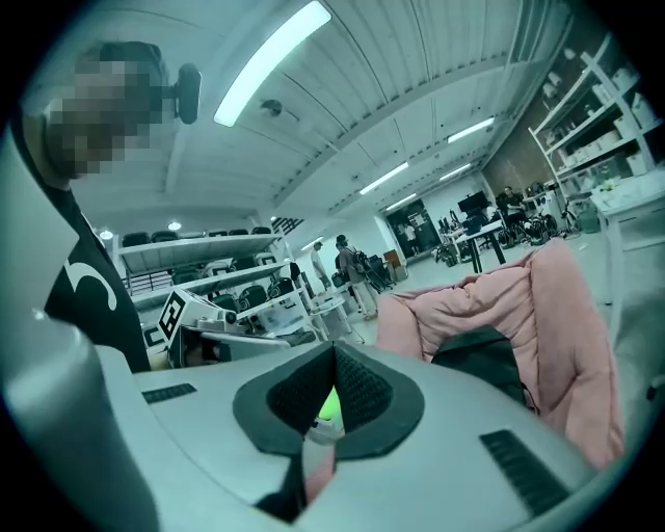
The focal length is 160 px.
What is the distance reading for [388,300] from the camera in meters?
0.579

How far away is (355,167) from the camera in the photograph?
120.35 inches

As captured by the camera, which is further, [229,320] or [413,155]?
[413,155]

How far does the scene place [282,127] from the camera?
157.4 cm

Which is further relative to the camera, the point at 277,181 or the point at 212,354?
the point at 277,181

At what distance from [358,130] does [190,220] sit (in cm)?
303.1

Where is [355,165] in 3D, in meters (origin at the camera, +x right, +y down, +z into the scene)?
(0.475, -2.099, 2.968)

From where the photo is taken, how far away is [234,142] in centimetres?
147.6

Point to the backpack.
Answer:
[483, 358]

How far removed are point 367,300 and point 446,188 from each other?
16.240 feet

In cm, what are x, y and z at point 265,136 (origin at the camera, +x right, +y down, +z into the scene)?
(-88.5, -167.9, 161.4)

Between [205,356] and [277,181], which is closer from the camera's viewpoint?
[205,356]

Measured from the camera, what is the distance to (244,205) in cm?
254.8

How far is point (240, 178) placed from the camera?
2104 mm

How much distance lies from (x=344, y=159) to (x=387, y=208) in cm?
275.7

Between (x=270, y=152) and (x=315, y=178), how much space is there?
1105mm

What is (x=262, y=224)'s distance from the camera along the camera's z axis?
106.99 inches

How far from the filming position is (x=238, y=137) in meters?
1.437
